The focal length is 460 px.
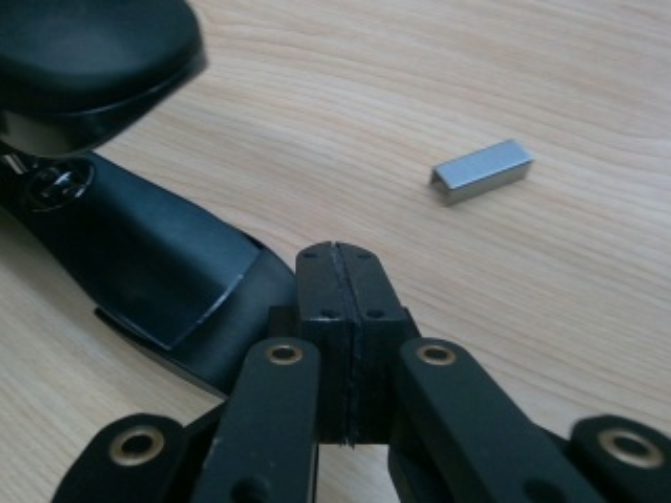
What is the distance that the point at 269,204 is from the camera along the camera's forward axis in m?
0.18

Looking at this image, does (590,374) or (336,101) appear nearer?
(590,374)

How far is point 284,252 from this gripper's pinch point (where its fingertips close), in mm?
54

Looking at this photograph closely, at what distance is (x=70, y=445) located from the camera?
12.6 centimetres

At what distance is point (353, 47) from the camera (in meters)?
0.23

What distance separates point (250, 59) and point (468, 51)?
0.11 metres

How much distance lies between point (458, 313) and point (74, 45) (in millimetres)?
126

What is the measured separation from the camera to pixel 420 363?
0.07m

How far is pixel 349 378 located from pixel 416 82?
0.18 m

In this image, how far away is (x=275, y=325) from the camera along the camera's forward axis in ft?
0.27

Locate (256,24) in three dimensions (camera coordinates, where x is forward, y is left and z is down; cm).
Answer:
(24.9, 4.4, -12.6)

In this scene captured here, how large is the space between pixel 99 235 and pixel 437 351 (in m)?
0.13

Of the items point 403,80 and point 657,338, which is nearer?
point 657,338

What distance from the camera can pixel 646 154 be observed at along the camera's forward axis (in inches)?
7.42

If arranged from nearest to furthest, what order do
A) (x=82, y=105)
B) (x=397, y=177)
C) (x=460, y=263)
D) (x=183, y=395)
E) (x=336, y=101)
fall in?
(x=82, y=105) → (x=183, y=395) → (x=460, y=263) → (x=397, y=177) → (x=336, y=101)

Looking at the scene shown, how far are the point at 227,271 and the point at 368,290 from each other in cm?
7.2

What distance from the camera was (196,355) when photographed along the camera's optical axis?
12.9cm

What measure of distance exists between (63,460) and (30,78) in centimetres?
11.0

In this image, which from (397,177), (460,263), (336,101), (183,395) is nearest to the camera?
(183,395)

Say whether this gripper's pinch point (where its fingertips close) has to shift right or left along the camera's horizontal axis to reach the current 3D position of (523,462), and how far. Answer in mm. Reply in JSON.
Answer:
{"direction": "right", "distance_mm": 21}

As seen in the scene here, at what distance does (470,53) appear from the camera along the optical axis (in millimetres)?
229

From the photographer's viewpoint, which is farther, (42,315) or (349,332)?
(42,315)

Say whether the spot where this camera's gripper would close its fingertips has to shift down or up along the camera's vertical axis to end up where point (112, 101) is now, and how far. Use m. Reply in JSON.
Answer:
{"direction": "up", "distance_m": 0.028}

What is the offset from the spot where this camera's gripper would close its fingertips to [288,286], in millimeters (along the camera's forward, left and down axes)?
(31, 14, 4)

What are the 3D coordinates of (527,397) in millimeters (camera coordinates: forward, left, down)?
(135, -54, 42)

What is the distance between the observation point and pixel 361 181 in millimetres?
182

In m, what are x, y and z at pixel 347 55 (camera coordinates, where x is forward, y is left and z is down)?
(0.230, -0.005, -0.099)
